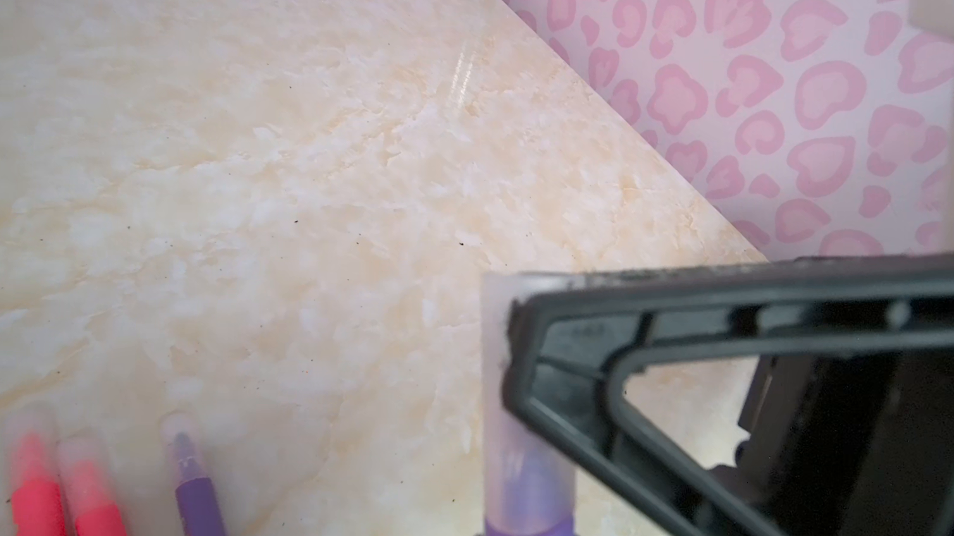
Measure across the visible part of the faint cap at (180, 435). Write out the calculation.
Real span ≈ 3.6 cm
Edge pixels: (174, 411), (192, 479)
Apparent span = sqrt((192 - 174)^2 + (479 - 411)^2) = 70 px
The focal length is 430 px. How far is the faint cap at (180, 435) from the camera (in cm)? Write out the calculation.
Depth = focal length * real span / apparent span = 430 * 3.6 / 70 = 22.1 cm
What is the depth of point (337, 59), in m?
0.447
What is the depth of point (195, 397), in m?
0.245
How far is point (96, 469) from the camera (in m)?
0.208
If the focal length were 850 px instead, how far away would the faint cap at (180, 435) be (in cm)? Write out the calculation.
Depth = focal length * real span / apparent span = 850 * 3.6 / 70 = 43.7 cm
